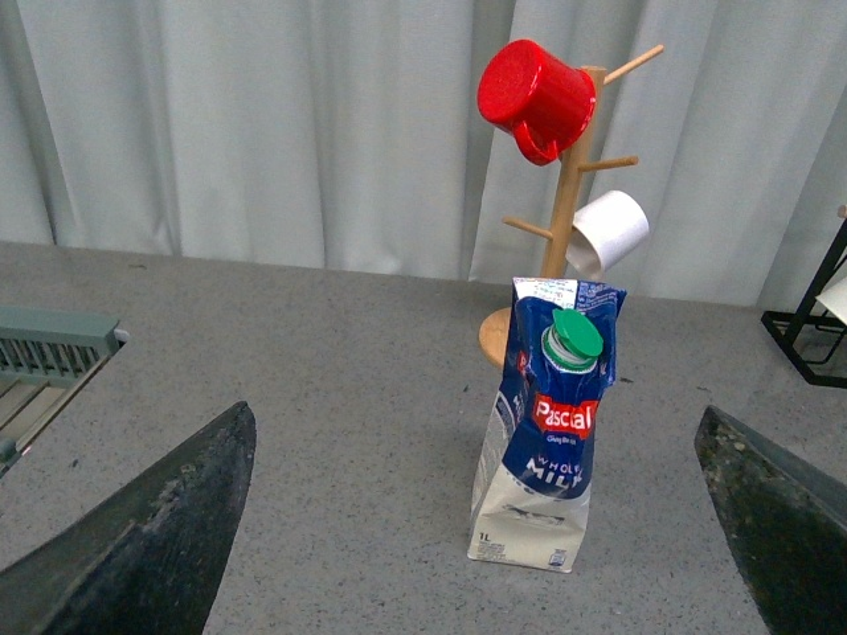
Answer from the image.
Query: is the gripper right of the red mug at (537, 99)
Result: No
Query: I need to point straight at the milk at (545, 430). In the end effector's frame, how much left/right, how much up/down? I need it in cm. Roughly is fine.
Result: Right by 6 centimetres, down by 12 centimetres
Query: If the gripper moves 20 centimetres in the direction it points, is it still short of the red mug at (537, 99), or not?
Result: Yes
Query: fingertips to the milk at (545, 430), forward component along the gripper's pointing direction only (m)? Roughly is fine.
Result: 0.14 metres
